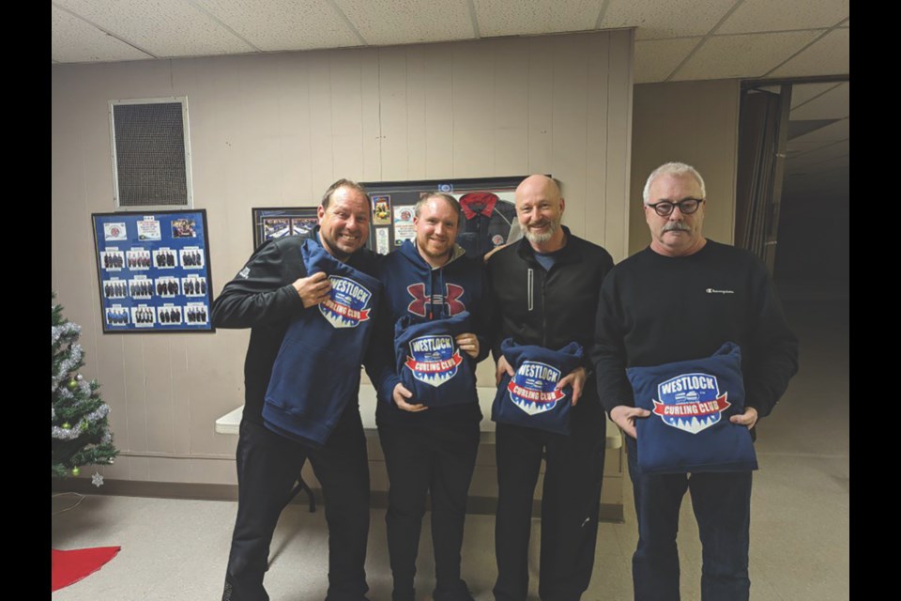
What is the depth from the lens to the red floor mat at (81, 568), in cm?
240.8
